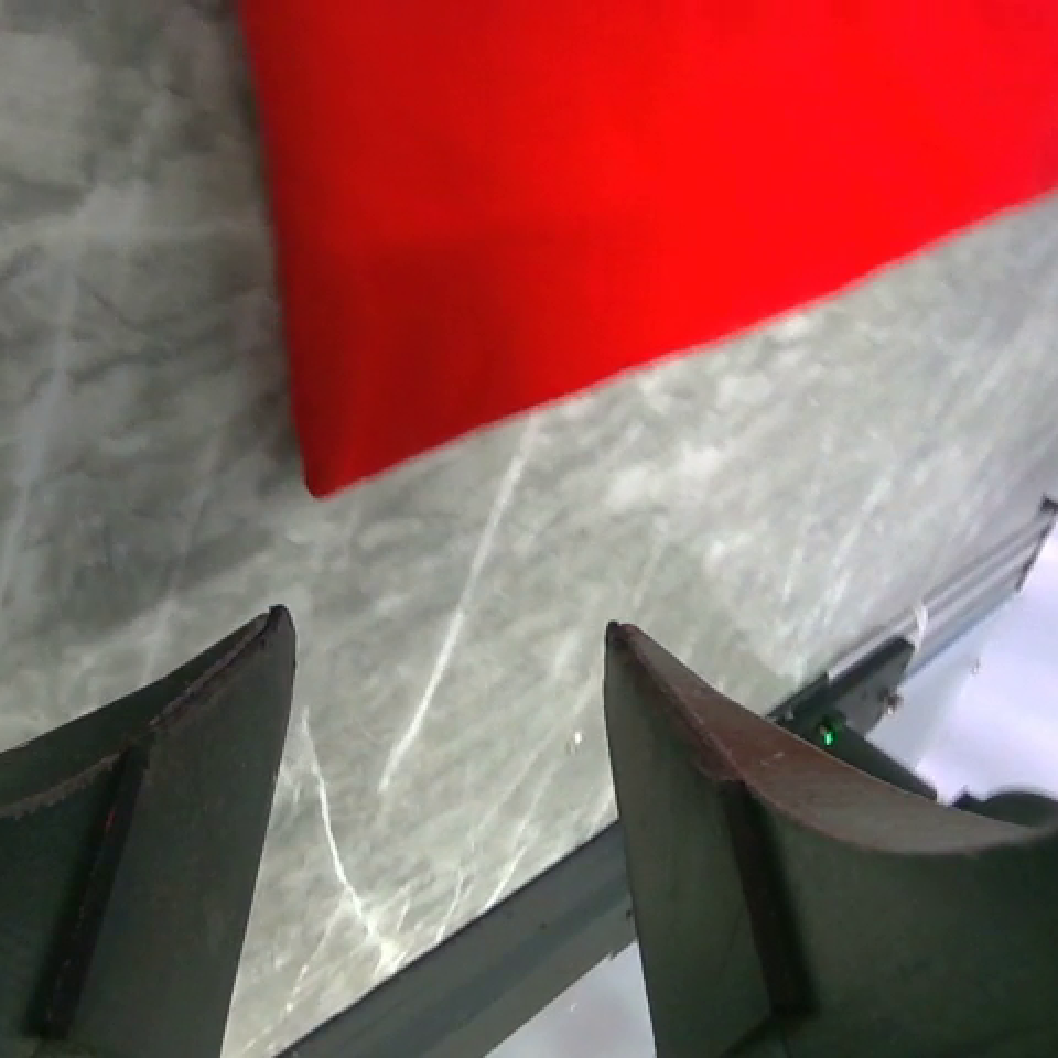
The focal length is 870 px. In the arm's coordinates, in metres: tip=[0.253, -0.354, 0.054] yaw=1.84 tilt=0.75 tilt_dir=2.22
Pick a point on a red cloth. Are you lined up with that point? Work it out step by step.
Red cloth: at (732, 181)
Spot straight below the gripper: (322, 532)
Error right in the picture ≈ 0.092 m
Error up in the picture ≈ 0.058 m
Picture right, in the arm's axes = (cos(yaw), sin(yaw)) = (cos(1.84), sin(1.84)) = (-0.266, 0.964)
Picture up, in the arm's axes = (-sin(yaw), cos(yaw)) = (-0.964, -0.266)
Move = error right × picture right + error up × picture up = 0.092 × (-0.266, 0.964) + 0.058 × (-0.964, -0.266) = (-0.080, 0.073) m
New position = tip + move = (0.253, -0.354) + (-0.080, 0.073) = (0.173, -0.281) m
Distance to move = √((-0.080)² + 0.073²) = 0.108 m
Lined up (within 0.02 m)? 0.108 ≥ 0.02, so no
